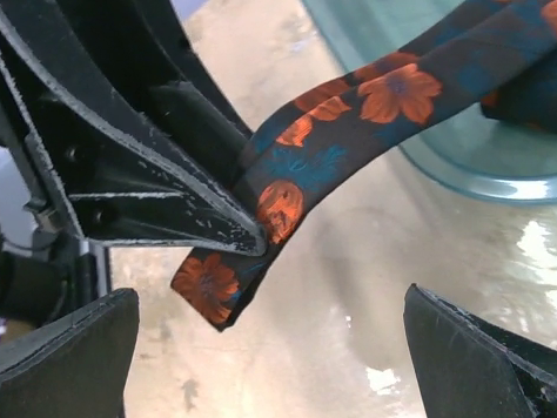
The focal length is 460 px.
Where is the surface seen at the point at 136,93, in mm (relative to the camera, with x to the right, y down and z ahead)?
(-61, -50, 203)

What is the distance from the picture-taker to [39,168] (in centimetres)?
18.3

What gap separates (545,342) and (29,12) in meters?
0.27

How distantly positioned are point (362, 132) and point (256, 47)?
0.30 meters

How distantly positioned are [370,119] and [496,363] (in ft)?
0.38

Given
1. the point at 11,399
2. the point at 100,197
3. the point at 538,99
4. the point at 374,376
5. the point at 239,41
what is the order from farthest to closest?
1. the point at 239,41
2. the point at 374,376
3. the point at 538,99
4. the point at 100,197
5. the point at 11,399

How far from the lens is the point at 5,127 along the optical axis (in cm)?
17.7

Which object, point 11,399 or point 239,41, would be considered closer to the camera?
point 11,399

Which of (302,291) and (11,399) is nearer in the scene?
(11,399)

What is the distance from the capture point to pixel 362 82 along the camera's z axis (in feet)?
0.64

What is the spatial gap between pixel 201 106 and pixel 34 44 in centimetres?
6.4

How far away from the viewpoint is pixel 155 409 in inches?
13.93

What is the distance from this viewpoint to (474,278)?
0.27 m

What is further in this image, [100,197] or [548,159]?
[548,159]

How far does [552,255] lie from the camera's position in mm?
249

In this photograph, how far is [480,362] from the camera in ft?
0.30

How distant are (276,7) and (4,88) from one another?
337 mm

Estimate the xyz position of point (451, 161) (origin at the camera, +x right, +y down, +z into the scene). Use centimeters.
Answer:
(8.2, -2.2, 22.1)

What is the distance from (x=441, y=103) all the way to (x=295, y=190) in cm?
7.4

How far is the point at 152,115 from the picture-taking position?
0.675ft

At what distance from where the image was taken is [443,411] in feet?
0.36

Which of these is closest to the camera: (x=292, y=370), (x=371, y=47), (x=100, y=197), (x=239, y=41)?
(x=100, y=197)

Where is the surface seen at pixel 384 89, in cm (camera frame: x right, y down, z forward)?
(4.3, -4.8, 19.1)
